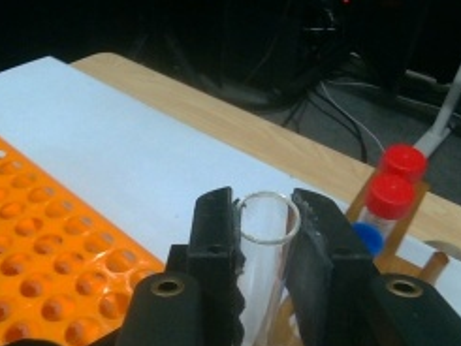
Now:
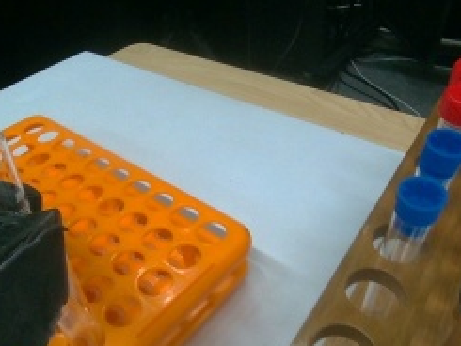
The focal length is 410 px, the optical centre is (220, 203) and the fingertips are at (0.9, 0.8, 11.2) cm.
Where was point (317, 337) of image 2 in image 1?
out of view
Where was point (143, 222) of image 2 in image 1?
[79, 263]
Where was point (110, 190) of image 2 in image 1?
[49, 225]
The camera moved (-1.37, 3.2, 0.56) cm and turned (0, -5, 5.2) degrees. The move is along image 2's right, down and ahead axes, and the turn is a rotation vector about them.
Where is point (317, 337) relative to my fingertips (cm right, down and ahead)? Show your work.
In image 1: out of view, so can't triangulate
Depth ≈ 14.9 cm
Right of the camera = (x - centre x) * depth / focal length = (317 - 220) * 14.9 / 410 = 3.5 cm
Down from the camera = (y - centre y) * depth / focal length = (337 - 203) * 14.9 / 410 = 4.9 cm
From the fingertips = (right, down, depth) - fingertips = (3.5, 4.9, 14.9) - (0.9, 0.8, 11.2) = (2.6, 4.1, 3.7) cm
Between the fingers? no
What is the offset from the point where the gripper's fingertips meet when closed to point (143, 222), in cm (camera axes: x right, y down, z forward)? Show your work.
In image 1: (79, 263)
Lens distortion: small
Corrected for the turn = (79, 263) rotated by (0, 5, -5.2) degrees = (124, 272)
Parallax in y = 272 - 222 = 50 px
Pixels from centre = 272 - 203 = 69 px
Depth = (focal length * move down - pixels from centre * move ahead) / parallax = (410 * 3.2 - 69 * 0.56) / 50 = (1312 - 38.64) / 50 = 1273.36 / 50 = 25.5 cm
Right of the camera = (x - centre x) * depth / focal length = (143 - 220) * 25.5 / 410 = -4.8 cm
Down from the camera = (y - centre y) * depth / focal length = (222 - 203) * 25.5 / 410 = 1.2 cm
From the fingertips = (right, down, depth) - fingertips = (-4.8, 1.2, 25.5) - (0.9, 0.8, 11.2) = (-5.7, 0.4, 14.3) cm
Between the fingers? no
